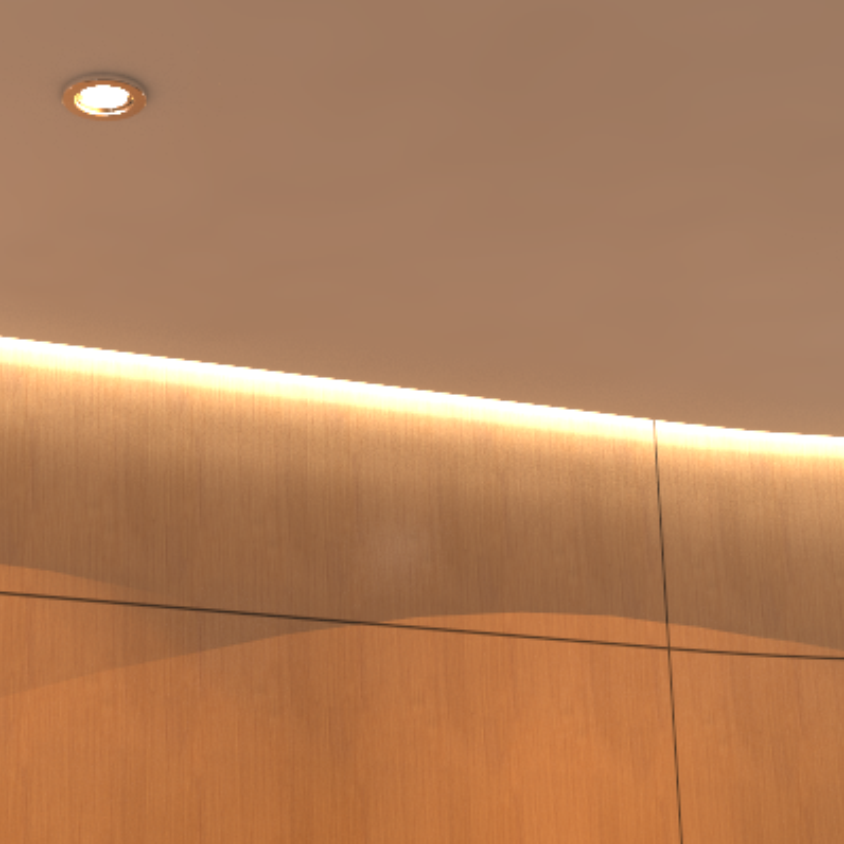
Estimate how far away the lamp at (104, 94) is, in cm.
394.4
